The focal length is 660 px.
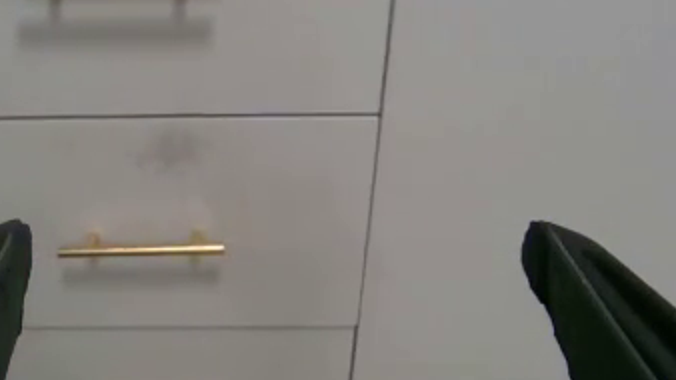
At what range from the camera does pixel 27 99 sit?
51.0 centimetres

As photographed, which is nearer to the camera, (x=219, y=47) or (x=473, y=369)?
(x=219, y=47)

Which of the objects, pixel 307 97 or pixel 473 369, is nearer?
pixel 307 97

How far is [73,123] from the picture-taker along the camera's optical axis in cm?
52.6

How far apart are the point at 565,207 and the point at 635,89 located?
0.375 feet

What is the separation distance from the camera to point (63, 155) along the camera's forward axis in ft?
1.768

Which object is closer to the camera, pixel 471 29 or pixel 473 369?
pixel 471 29

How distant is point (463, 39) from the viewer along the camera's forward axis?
544mm

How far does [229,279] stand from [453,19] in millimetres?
304

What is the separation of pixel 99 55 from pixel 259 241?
22.0 centimetres

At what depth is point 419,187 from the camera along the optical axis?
0.606m

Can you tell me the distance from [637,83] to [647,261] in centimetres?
18.6

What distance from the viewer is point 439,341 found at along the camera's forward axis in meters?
0.705

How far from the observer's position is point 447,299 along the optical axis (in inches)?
26.58

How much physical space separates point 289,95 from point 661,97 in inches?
12.01

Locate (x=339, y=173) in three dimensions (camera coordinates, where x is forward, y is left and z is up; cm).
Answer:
(58.7, 0.1, 1.4)

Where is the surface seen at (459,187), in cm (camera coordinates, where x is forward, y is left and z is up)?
(61.1, -10.5, 0.1)

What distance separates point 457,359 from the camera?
72.2 cm

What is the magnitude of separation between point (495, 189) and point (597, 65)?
0.414 feet

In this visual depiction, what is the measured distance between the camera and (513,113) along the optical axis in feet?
1.910

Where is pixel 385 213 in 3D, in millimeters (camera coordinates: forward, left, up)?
(614, -41, -22)
